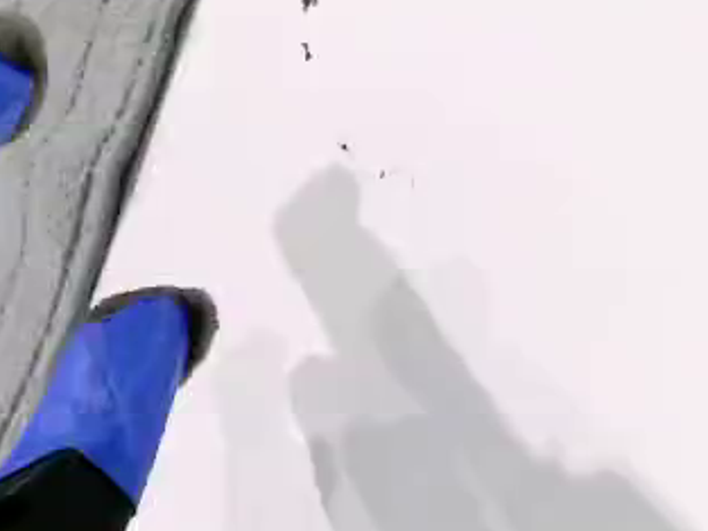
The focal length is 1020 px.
1. Check which of point (421,430) and point (163,120) is farther from the camera.
Point (163,120) is farther.
2. Distance of point (306,157) from the lens, in cm?
The depth is 15.7 cm.
3. the depth at point (1,193), in cm?
It's about 24.0 cm away.
4. Depth to point (57,35), please. Report lengths in cm.
It's about 22.8 cm away.
5. please estimate depth for point (605,233)
Report lengths in cm.
Looks like 11.7 cm.
6. What's the z-distance of point (424,360) from the camera, in cm?
Depth: 13.5 cm.
7. Please determine how far apart point (1,193) and point (421,430) are. Report lengths in cm.
14.7 cm or so.
8. How long would a straight line from point (57,35) to point (163,120) be, in cm?
About 5.7 cm.
